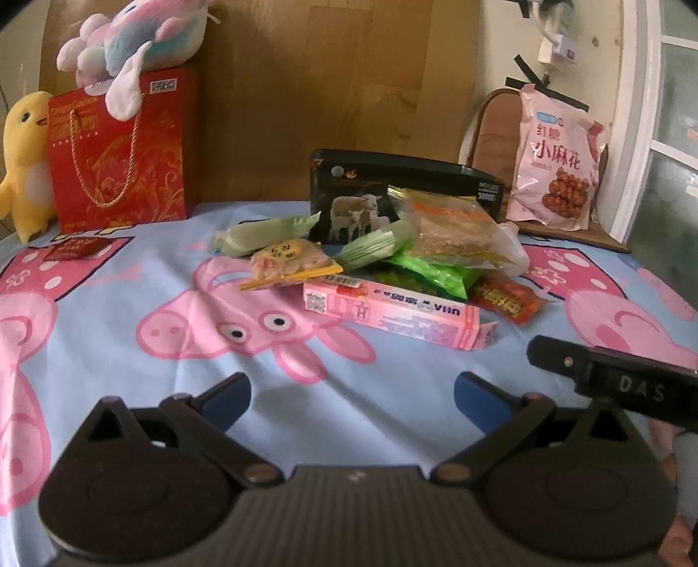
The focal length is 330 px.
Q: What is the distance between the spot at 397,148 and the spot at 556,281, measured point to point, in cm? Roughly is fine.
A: Estimated: 31 cm.
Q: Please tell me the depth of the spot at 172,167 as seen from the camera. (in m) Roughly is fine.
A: The camera is 0.31 m from the spot at 172,167.
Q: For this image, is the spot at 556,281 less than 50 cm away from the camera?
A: Yes.
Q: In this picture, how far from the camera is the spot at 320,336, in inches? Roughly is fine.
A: Roughly 8 in.
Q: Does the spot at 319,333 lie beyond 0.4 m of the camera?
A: No.
